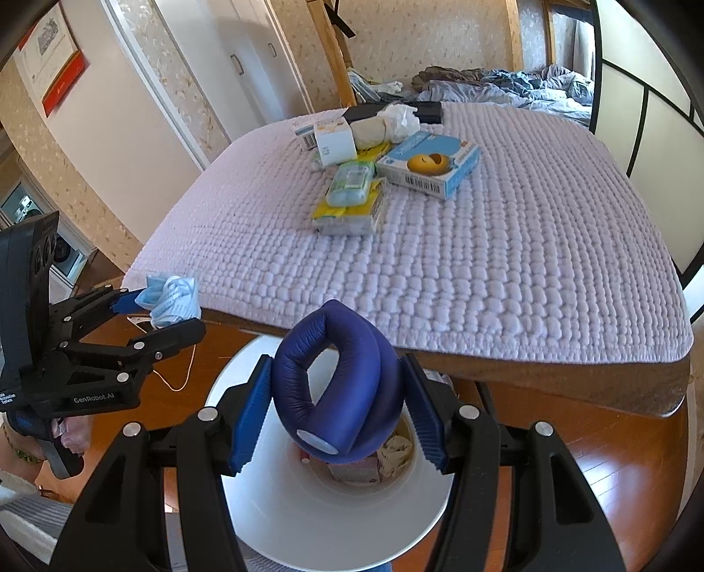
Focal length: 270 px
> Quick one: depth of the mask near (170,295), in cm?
~16.0cm
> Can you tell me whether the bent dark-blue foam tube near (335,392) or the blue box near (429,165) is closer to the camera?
the bent dark-blue foam tube
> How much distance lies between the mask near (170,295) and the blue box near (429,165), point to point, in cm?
~24.1cm
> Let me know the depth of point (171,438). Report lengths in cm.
~6.4cm
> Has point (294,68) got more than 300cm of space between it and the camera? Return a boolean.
false
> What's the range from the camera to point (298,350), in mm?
~111mm
